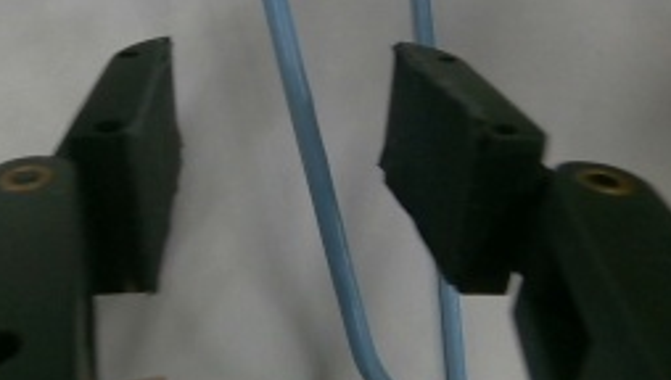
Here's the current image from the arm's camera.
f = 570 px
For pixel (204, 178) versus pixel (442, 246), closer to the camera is pixel (442, 246).
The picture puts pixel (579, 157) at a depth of 182 mm.
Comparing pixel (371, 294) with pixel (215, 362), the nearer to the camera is pixel (215, 362).
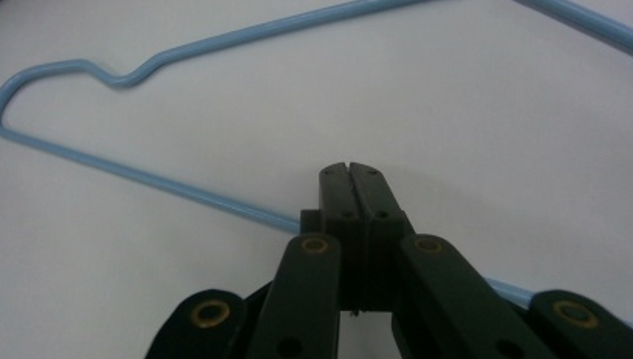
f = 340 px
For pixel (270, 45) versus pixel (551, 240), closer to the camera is pixel (551, 240).
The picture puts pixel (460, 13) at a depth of 117 mm.
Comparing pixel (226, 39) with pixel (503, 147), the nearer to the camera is pixel (503, 147).
